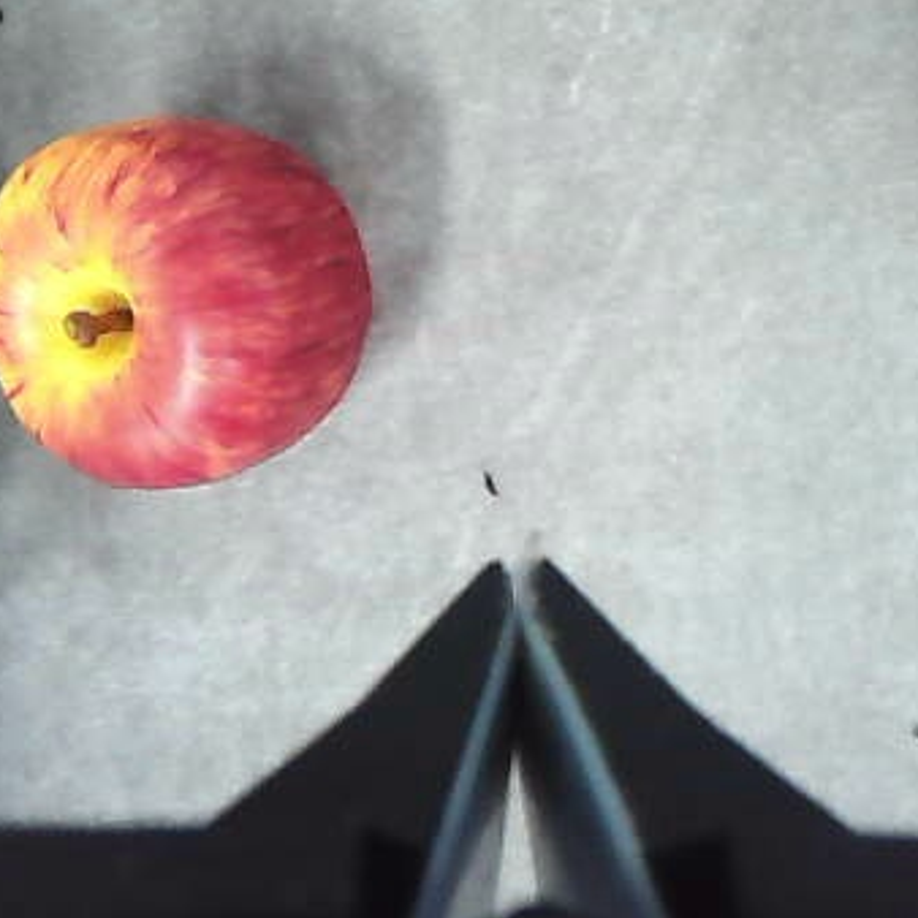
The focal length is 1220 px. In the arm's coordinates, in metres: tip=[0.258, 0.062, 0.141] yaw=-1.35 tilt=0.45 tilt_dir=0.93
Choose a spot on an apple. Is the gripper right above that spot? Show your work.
Apple: at (175, 300)
Where the gripper would land: (709, 456)
Error right in the picture ≈ -0.087 m
Error up in the picture ≈ 0.032 m
Picture right, in the arm's axes = (cos(yaw), sin(yaw)) = (cos(-1.35), sin(-1.35)) = (0.219, -0.976)
Picture up, in the arm's axes = (-sin(yaw), cos(yaw)) = (0.976, 0.219)
Move = error right × picture right + error up × picture up = -0.087 × (0.219, -0.976) + 0.032 × (0.976, 0.219) = (0.012, 0.092) m
Target = tip + move = (0.258, 0.062) + (0.012, 0.092) = (0.270, 0.154) m
Length of the move = √(0.012² + 0.092²) = 0.093 m
Lined up (within 0.02 m)? 0.093 ≥ 0.02, so no
